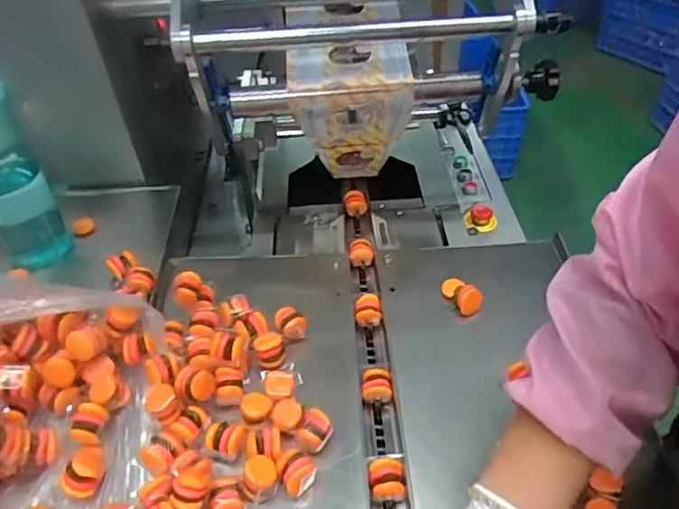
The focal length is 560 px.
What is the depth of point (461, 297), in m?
0.644
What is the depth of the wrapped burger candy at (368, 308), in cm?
66.1
